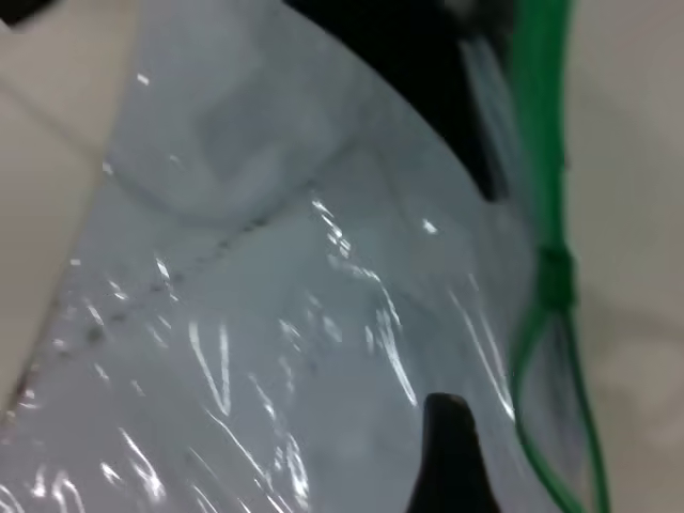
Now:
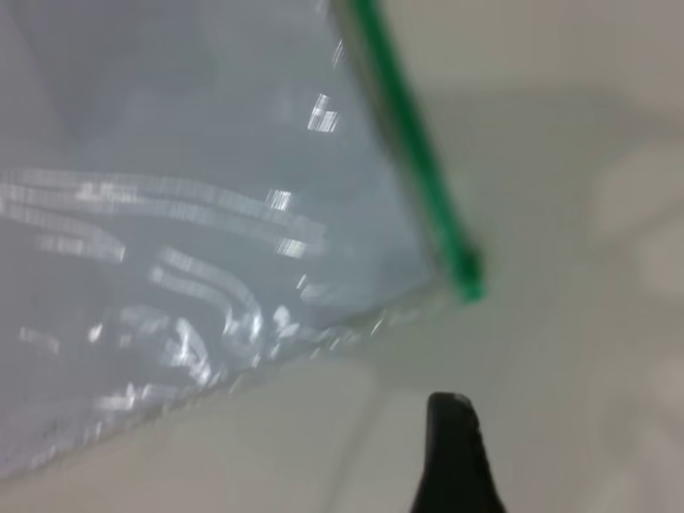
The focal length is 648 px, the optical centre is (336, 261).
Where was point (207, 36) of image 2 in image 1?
[452, 321]
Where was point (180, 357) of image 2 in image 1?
out of view
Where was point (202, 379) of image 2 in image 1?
out of view
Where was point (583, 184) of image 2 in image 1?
out of view
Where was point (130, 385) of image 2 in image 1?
out of view
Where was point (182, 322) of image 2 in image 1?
out of view
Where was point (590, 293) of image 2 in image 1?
out of view
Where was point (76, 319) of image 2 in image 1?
out of view
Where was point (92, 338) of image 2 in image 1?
out of view
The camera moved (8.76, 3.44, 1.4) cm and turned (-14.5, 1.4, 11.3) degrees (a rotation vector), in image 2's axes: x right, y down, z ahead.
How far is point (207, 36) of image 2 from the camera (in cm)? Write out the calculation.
In image 1: (452, 321)
Lens distortion: small
With the camera's turn undone = (452, 321) rotated by (14.5, -1.4, -11.3) degrees = (430, 134)
Disparity in x = 430 − 207 = 223 px
Pixels from centre = 430 − 336 = 94 px
Depth = (focal length × move right − pixels from centre × move ahead) / disparity = (648 × 8.76 − 94 × 1.4) / 223 = (5676.48 − 131.6) / 223 = 5544.88 / 223 = 24.9 cm
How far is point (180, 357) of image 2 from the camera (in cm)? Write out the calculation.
In image 1: out of view, so can't triangulate
Estimated depth ≈ 27.5 cm
